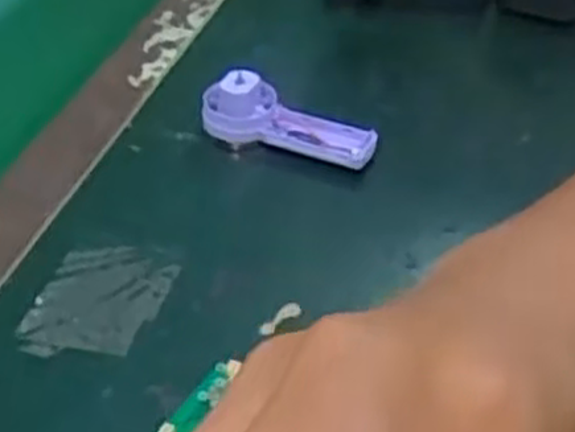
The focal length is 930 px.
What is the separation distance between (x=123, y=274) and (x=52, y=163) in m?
0.082

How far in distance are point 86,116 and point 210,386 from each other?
19.7 centimetres

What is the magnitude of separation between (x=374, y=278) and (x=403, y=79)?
0.532ft

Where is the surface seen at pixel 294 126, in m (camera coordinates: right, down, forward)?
(0.003, -0.047, 0.486)

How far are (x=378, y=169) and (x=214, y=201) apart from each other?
0.087 m

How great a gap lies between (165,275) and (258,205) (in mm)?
64

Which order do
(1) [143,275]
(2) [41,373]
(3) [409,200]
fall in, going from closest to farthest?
(2) [41,373]
(1) [143,275]
(3) [409,200]

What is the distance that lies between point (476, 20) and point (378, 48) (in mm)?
72

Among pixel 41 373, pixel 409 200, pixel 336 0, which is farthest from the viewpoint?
pixel 336 0

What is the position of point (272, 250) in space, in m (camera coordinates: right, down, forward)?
(-0.007, 0.015, 0.433)

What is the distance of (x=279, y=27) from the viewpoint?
0.580m

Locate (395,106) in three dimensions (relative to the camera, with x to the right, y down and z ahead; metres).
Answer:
(0.062, -0.063, 0.529)

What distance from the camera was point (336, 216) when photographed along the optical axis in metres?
0.452

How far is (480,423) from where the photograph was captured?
0.154 m

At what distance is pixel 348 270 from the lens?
425 millimetres

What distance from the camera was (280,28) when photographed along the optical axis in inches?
22.71

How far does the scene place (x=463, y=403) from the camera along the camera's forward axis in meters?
0.156

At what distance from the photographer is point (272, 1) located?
60.4 centimetres

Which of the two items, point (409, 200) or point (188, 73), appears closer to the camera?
point (409, 200)

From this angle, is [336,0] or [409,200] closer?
[409,200]

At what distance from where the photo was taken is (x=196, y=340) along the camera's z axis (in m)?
0.389

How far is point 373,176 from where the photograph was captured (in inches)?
18.67

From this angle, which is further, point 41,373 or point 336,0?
point 336,0
